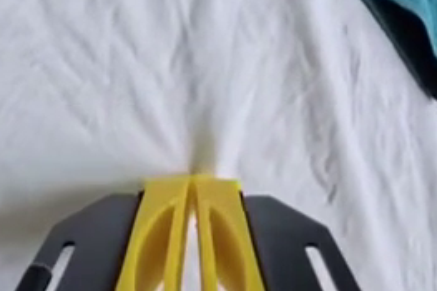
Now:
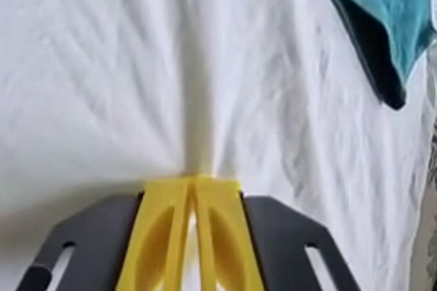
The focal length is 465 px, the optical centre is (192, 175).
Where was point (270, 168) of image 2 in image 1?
[292, 173]
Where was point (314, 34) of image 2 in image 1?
[341, 34]
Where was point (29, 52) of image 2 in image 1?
[22, 78]
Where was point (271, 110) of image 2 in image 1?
[289, 114]
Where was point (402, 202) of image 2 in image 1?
out of view
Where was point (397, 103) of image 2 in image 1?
out of view
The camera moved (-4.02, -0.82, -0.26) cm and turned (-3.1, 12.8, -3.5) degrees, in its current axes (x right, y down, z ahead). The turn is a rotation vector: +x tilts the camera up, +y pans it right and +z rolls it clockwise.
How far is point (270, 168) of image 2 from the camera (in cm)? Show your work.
In image 1: (292, 173)
Lens distortion: small
Without the rotation = (292, 173) rotated by (3.1, -12.8, 3.5) degrees = (187, 151)
Parallax in x = 187 - 270 = -83 px
Pixels from centre = 187 - 192 = -5 px
Depth = (focal length * move right - pixels from centre * move ahead) / parallax = (465 * (-4.02) - (-5) * (-0.26)) / (-83) = (-1869.3 - 1.3) / (-83) = -1870.6 / (-83) = 22.5 cm
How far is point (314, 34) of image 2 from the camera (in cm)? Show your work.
In image 1: (341, 34)
Lens distortion: too large to triangulate
Depth by eye ~ 25.5 cm
